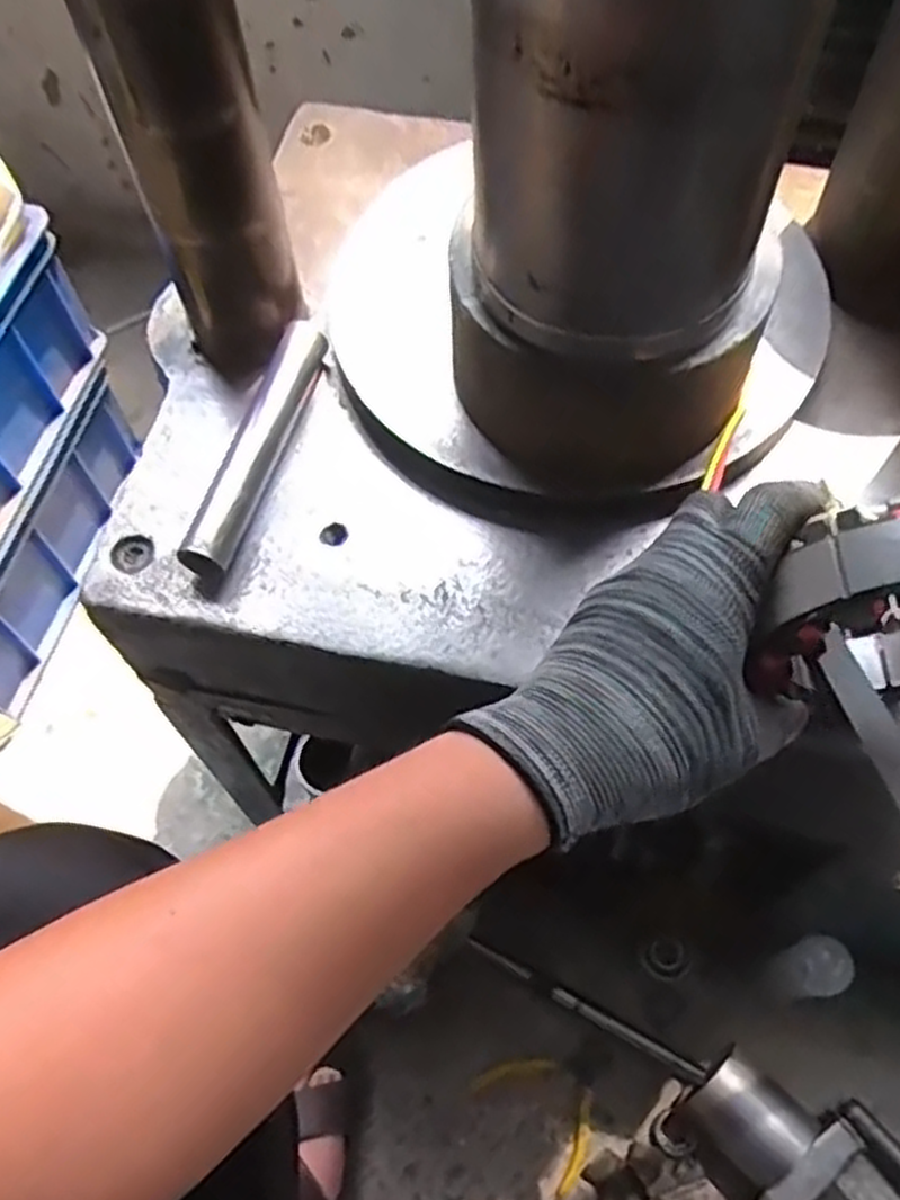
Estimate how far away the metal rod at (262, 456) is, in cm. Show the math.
Opposite edges: (317, 318), (197, 579)
Actual span ≈ 14.7 cm
Apparent span = sqrt((317 - 197)^2 + (579 - 318)^2) = 287 px
Focal length ≈ 900 px
Depth = focal length * actual span / apparent span = 900 * 14.7 / 287 = 46.1 cm
